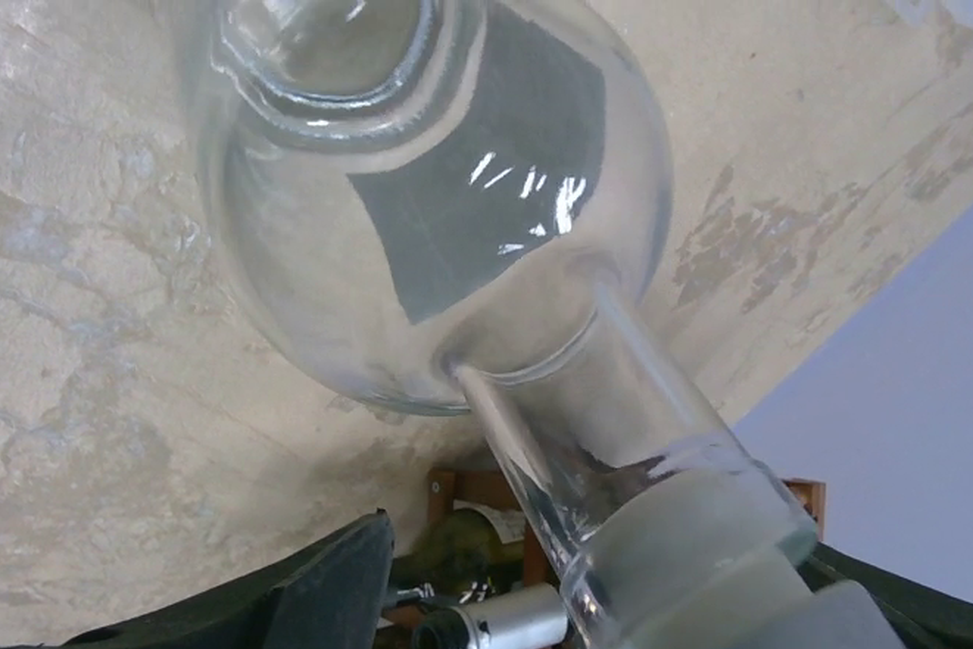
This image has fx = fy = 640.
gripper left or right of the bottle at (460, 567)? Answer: right
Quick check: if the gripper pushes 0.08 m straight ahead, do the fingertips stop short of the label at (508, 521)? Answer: Yep
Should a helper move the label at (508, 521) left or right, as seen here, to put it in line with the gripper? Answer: right
